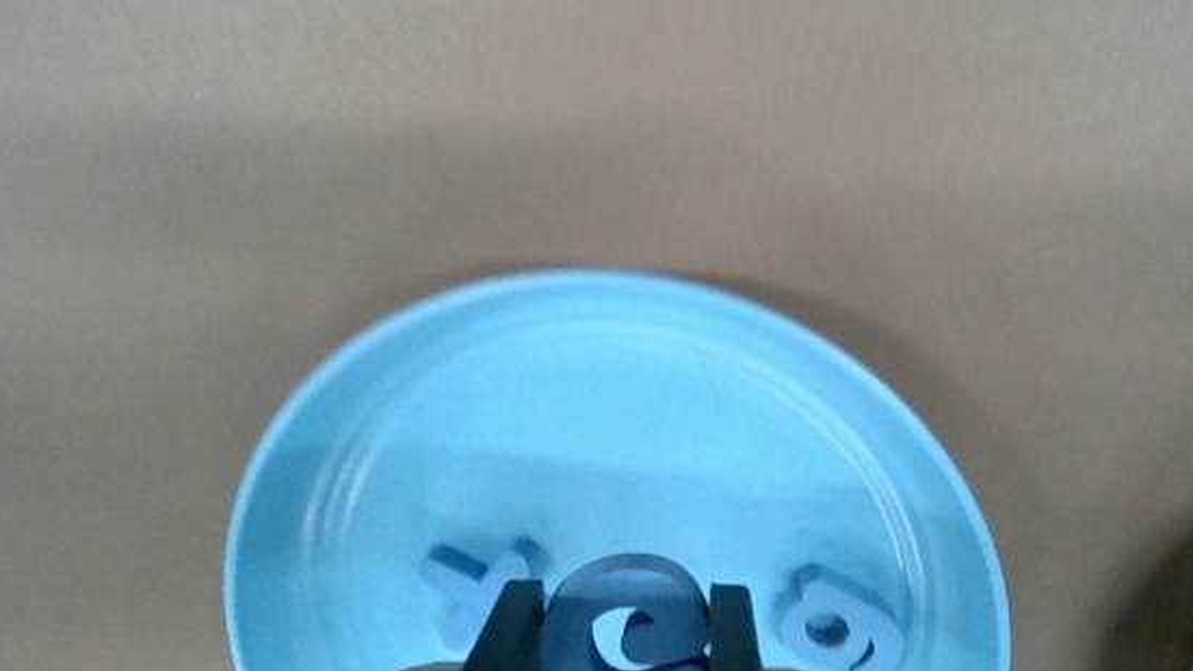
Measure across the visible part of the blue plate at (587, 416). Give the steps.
Real span: about 17.4 cm
Edges: (240, 491), (974, 503)
Span in pixels = sqrt((974 - 240)^2 + (503 - 491)^2) = 734 px
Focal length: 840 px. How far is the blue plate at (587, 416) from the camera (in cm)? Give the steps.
Distance = focal length * real span / span in pixels = 840 * 17.4 / 734 = 19.9 cm
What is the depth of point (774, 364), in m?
0.199
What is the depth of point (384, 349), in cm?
19.5
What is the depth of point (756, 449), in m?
0.213
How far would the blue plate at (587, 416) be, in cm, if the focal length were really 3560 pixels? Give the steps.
Distance = focal length * real span / span in pixels = 3560 * 17.4 / 734 = 84.4 cm
